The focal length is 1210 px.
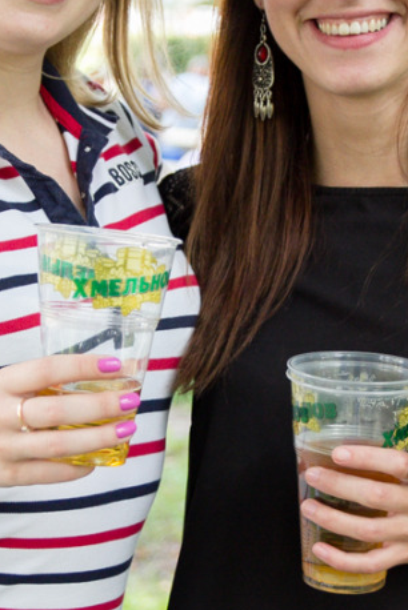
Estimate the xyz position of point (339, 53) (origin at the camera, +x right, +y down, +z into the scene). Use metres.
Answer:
(0.22, -0.41, 2.00)

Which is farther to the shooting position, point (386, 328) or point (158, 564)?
point (158, 564)

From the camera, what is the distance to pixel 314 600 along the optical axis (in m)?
1.85

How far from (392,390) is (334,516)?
0.19 meters

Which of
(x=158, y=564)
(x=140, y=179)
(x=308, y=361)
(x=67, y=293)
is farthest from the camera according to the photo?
(x=158, y=564)

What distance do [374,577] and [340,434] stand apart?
0.21 m

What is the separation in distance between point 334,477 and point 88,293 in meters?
0.40

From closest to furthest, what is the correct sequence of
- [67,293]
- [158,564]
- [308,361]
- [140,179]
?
1. [67,293]
2. [308,361]
3. [140,179]
4. [158,564]

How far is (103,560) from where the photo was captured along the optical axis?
178 centimetres

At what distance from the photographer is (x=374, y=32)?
78.3 inches

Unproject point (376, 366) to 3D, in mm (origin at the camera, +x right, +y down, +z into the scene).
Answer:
(253, 92, 1785)

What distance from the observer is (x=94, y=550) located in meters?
1.76

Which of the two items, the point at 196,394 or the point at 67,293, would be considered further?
the point at 196,394

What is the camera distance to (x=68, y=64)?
2.23m

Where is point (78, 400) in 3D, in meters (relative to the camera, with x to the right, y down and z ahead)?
(-0.13, 0.10, 1.25)

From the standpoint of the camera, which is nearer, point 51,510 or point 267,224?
point 51,510

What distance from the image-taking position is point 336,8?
1982 millimetres

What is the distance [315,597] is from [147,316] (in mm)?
611

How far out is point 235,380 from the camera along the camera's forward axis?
1936mm

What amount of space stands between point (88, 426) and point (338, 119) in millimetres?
939

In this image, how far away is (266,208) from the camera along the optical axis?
2139 mm

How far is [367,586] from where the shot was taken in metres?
1.68

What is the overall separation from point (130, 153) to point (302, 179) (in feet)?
1.02
